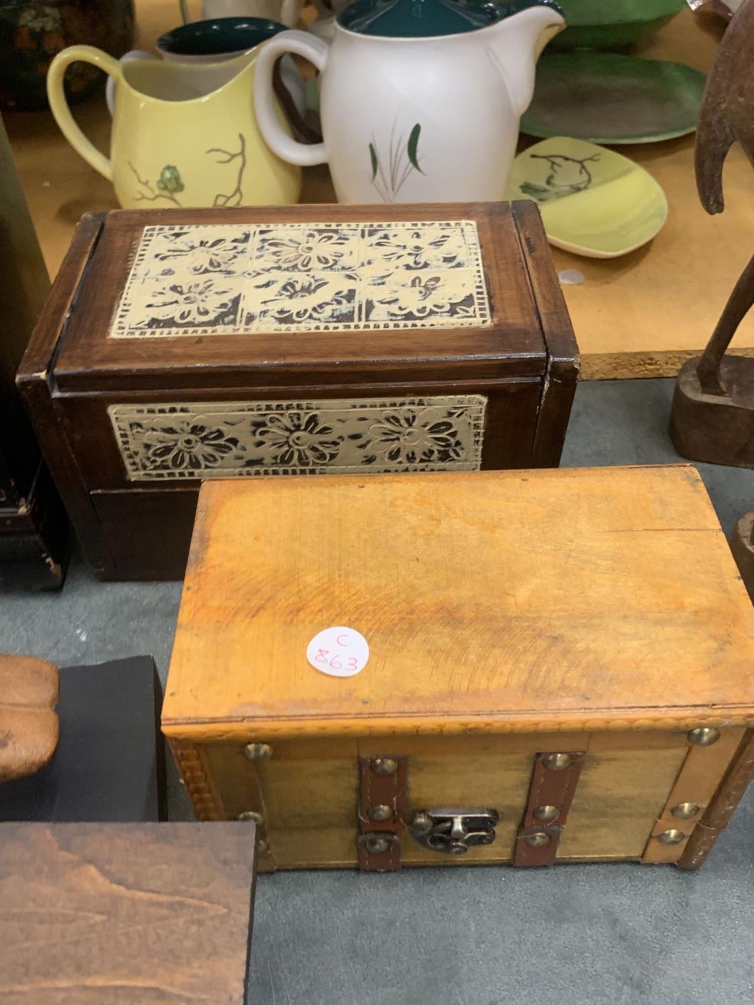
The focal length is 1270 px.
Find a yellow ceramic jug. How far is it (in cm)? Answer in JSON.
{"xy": [180, 134], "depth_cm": 63.2}
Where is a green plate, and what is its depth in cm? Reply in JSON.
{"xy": [613, 99], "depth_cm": 82.0}
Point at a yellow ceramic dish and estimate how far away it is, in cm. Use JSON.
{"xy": [588, 197], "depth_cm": 73.5}
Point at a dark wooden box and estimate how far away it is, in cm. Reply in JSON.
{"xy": [288, 359], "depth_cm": 51.3}
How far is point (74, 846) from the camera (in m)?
0.407
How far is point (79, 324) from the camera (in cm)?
52.9
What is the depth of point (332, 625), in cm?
45.2
